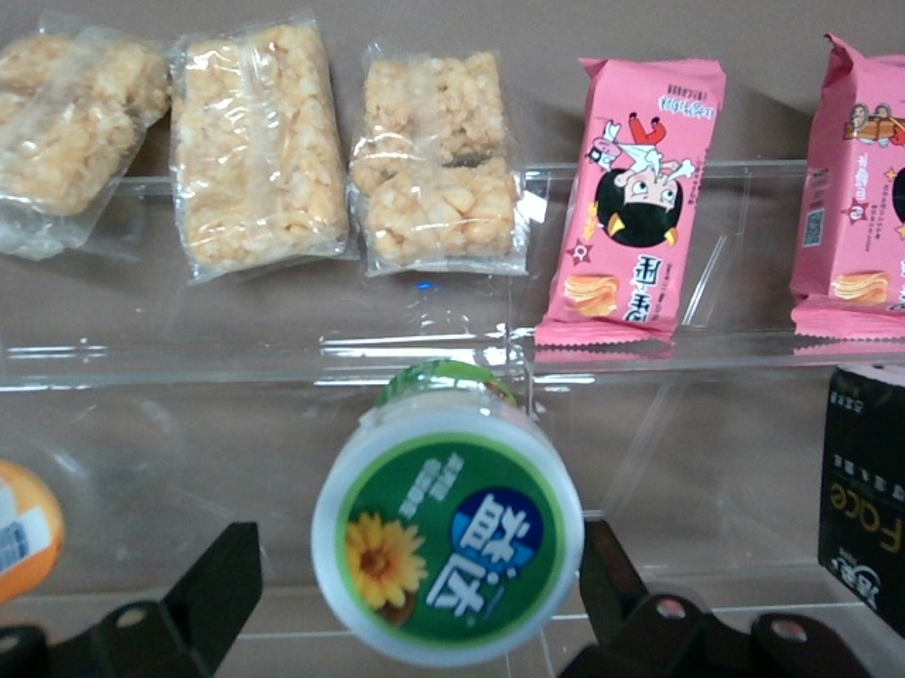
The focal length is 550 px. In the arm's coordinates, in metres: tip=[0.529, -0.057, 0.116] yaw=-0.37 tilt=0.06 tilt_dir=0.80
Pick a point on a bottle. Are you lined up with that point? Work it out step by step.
Bottle: at (417, 572)
Spot straight below the gripper: (424, 526)
Error right in the picture ~ 0.001 m
Error up in the picture ~ 0.011 m, ignoring height (the point only appears below the landing spot because of the viewpoint)
Picture right, in the arm's axes = (cos(yaw), sin(yaw)) = (cos(-0.37), sin(-0.37)) = (0.932, -0.362)
Picture up, in the arm's axes = (-sin(yaw), cos(yaw)) = (0.362, 0.932)
Move = error right * picture right + error up * picture up = 0.001 * (0.932, -0.362) + 0.011 * (0.362, 0.932) = (0.005, 0.010) m
New position = tip + move = (0.529, -0.057) + (0.005, 0.010) = (0.534, -0.047) m
Length of the move = sqrt(0.005**2 + 0.010**2) = 0.011 m
Lined up (within 0.02 m)? 0.011 < 0.02, so yes
